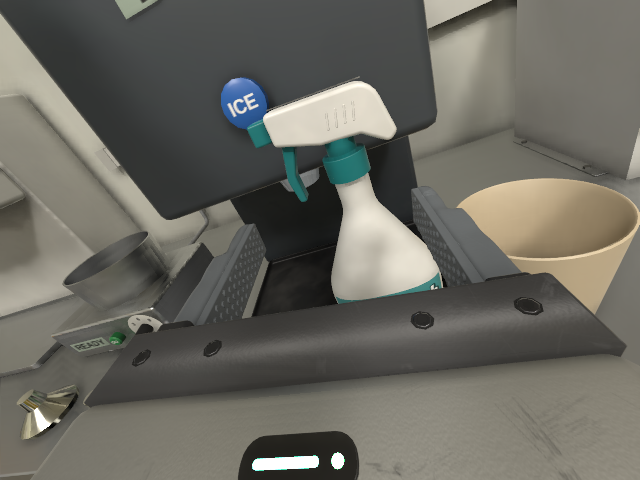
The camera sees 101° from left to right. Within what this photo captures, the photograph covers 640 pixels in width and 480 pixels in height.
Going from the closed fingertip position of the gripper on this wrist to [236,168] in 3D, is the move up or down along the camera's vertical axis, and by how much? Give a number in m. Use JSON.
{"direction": "up", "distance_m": 0.063}

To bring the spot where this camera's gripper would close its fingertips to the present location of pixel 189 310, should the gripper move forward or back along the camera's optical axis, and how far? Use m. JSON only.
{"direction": "back", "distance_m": 0.052}

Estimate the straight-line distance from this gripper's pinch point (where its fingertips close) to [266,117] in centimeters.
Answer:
8.6

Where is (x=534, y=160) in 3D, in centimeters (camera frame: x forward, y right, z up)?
(50.3, 41.0, 15.2)

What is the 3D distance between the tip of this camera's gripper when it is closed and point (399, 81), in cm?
15.3

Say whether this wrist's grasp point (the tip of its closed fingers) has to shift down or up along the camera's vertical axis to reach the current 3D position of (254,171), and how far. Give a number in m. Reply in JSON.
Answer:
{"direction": "up", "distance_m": 0.060}

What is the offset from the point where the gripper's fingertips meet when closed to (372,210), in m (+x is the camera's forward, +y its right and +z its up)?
(0.057, 0.034, 0.013)

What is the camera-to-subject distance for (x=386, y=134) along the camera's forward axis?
17.8 cm

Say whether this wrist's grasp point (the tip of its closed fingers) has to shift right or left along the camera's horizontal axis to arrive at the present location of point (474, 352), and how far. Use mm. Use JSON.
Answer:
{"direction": "right", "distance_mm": 21}

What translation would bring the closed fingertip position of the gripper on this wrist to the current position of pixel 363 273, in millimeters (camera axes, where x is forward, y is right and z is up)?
(80, 31, -40)

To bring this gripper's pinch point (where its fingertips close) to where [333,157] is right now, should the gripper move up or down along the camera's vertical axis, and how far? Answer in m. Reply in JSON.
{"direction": "up", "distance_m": 0.049}

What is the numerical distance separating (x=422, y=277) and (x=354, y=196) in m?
0.096

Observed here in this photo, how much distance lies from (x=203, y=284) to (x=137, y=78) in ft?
0.736

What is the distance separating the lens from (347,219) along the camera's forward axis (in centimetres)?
21.7

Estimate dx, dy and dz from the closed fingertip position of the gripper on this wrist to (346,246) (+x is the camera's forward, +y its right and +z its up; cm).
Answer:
(7.4, 1.5, -1.6)

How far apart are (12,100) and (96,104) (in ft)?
2.269

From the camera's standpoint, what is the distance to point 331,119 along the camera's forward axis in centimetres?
17.4

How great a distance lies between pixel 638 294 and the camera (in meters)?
0.255

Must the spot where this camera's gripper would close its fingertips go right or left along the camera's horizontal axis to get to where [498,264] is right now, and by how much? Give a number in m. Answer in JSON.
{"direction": "right", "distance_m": 0.047}

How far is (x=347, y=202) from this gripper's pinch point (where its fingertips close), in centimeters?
6.1
